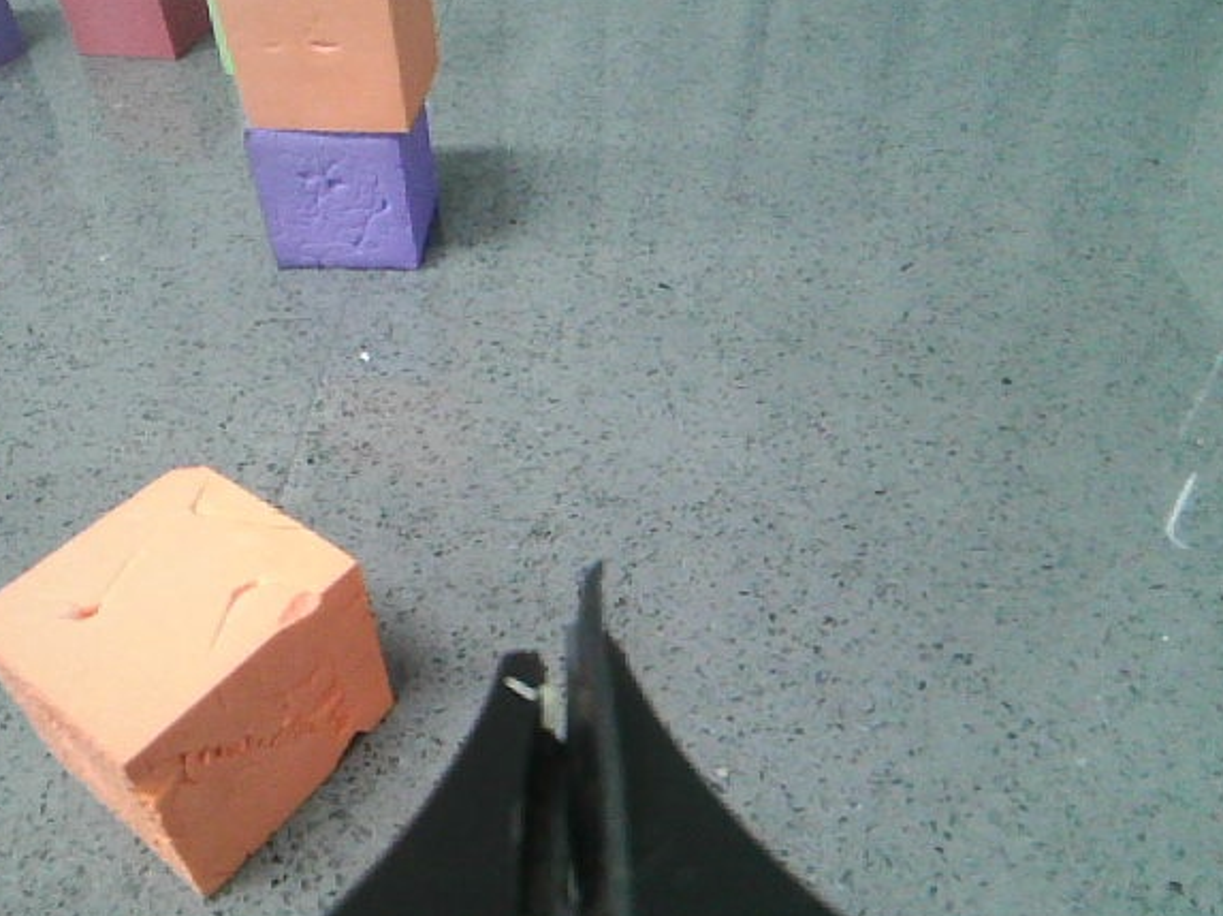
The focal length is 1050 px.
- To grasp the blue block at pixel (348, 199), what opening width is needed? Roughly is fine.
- 7 centimetres
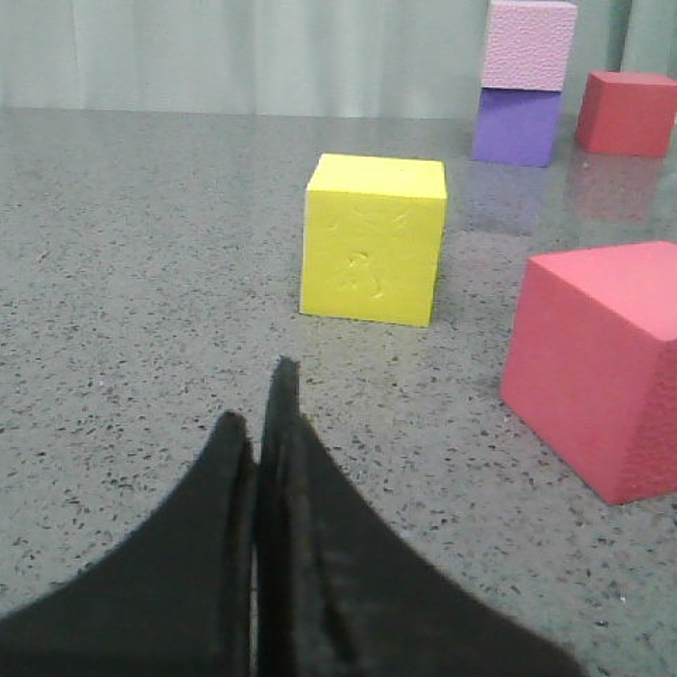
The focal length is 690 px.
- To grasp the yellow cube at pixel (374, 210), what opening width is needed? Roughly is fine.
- 6 centimetres
